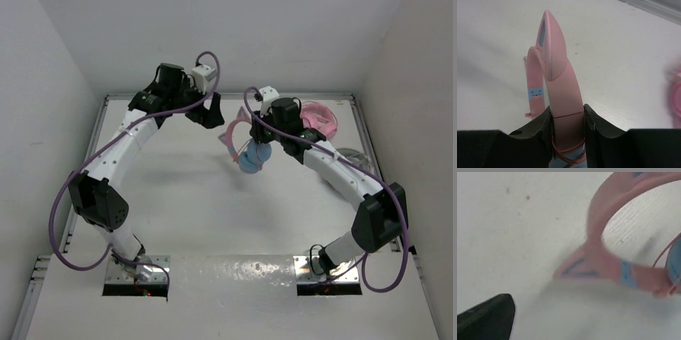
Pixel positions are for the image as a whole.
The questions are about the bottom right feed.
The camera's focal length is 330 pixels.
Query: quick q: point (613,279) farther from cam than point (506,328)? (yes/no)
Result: yes
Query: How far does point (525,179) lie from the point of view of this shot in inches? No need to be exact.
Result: 17 inches
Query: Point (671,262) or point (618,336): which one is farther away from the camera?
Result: point (618,336)
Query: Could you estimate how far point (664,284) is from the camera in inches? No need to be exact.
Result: 12 inches
